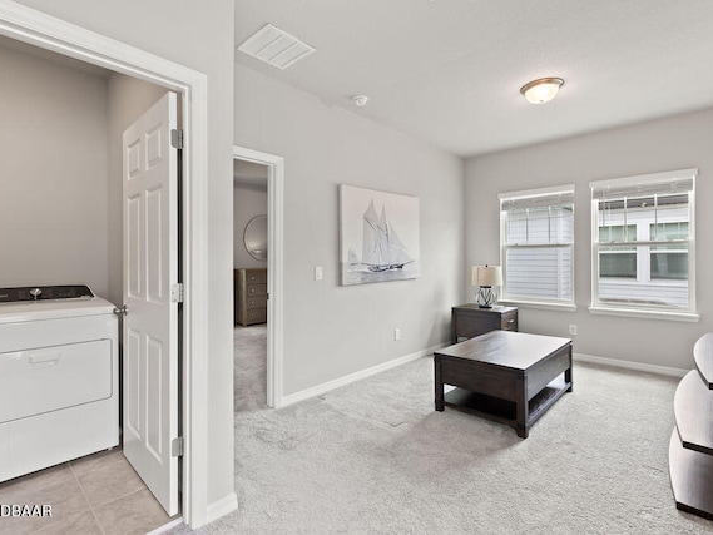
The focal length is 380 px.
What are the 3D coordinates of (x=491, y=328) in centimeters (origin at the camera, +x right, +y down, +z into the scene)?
(159, 72, 448)

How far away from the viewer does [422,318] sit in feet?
15.2

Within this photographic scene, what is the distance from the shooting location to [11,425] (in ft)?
6.47

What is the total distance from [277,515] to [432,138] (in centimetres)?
407

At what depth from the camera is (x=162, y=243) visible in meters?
1.77

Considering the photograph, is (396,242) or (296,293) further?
(396,242)

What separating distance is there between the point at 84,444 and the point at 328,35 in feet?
9.62

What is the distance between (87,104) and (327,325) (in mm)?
2596

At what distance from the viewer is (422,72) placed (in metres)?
2.91

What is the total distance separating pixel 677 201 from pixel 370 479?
4151mm

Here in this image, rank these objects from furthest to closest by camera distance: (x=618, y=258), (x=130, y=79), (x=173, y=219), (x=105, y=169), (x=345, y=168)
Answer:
(x=618, y=258) > (x=345, y=168) > (x=105, y=169) > (x=130, y=79) > (x=173, y=219)

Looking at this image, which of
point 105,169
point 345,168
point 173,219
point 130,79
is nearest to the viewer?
point 173,219

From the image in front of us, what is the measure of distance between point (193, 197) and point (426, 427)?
2.17m

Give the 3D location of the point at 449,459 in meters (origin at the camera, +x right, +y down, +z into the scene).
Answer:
(0.56, 1.16, 2.30)

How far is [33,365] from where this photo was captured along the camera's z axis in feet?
6.64

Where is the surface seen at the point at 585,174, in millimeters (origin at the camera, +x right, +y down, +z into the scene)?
(2642, -1071, 4429)

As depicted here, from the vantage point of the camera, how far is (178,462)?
5.82 ft

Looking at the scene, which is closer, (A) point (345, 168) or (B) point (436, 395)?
(B) point (436, 395)

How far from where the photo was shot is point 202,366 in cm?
171

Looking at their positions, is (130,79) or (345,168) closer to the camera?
(130,79)

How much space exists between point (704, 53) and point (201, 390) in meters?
3.85

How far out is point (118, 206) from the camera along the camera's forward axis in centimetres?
266

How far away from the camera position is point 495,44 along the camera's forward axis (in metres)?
2.54
